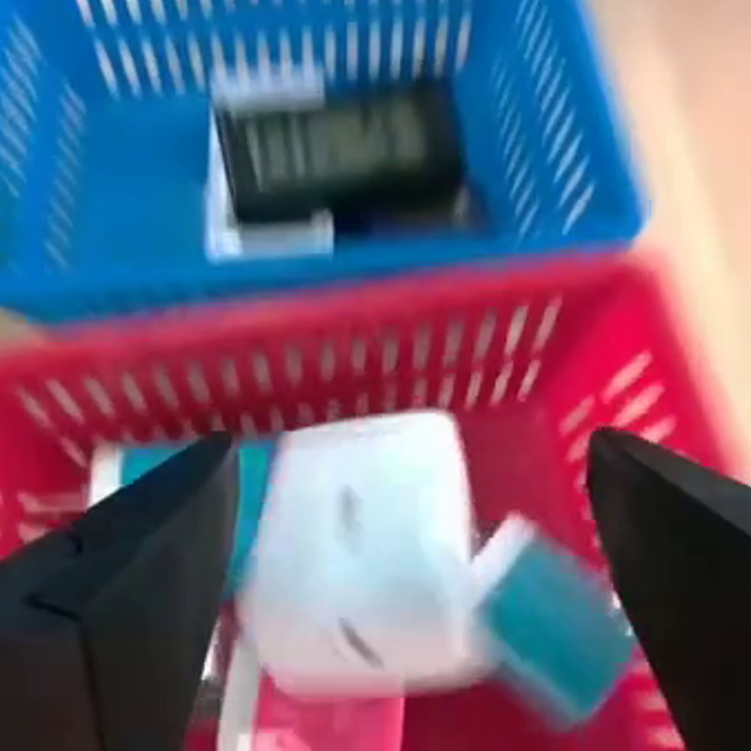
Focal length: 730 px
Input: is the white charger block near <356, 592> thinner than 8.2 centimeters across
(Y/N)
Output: Y.
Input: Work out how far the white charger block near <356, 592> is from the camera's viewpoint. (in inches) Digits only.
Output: 5.1
